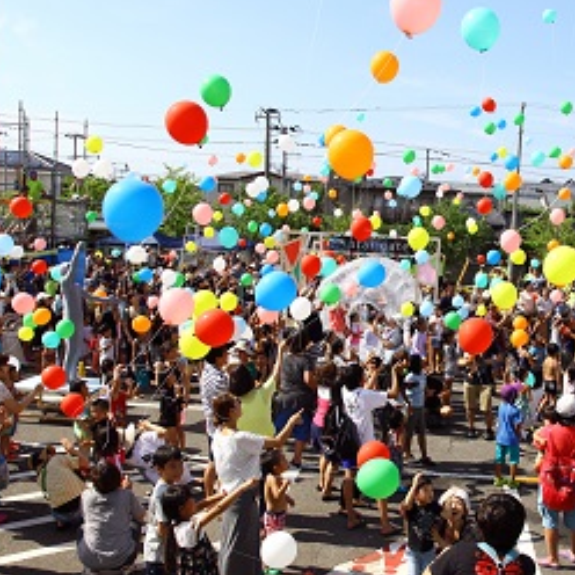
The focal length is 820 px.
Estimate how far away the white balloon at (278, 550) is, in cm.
483.2
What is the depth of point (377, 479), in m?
5.324
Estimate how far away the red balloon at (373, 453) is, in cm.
611.5
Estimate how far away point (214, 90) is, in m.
7.957
